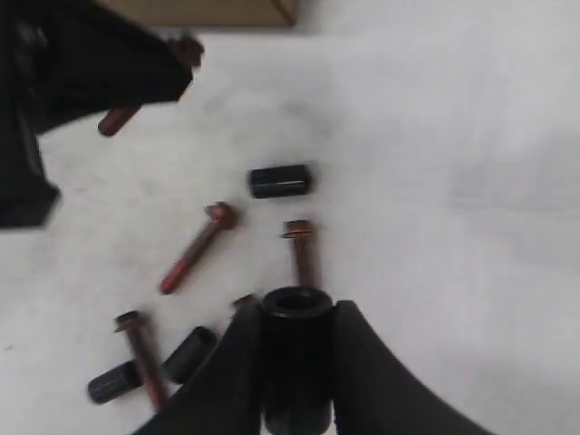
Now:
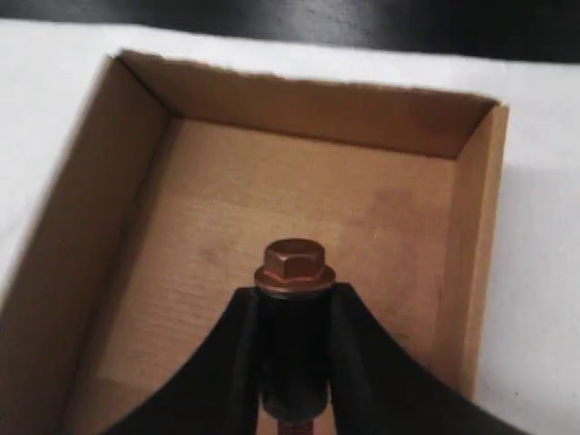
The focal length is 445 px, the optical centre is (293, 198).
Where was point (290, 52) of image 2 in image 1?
out of view
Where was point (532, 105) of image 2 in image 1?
out of view
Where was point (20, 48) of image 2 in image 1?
out of view
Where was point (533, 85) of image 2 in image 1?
out of view
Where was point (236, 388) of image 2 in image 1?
on the gripper
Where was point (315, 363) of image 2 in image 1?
moved
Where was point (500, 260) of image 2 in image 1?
out of view
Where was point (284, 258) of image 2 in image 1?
moved
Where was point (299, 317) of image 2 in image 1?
moved
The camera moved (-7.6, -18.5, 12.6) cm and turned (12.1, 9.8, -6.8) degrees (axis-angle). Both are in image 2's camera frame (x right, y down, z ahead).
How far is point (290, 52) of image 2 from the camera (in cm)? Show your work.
In image 1: out of view, so can't triangulate
Estimated depth ≈ 22.2 cm
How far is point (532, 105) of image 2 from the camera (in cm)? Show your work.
In image 1: out of view, so can't triangulate
Estimated depth ≈ 19.8 cm
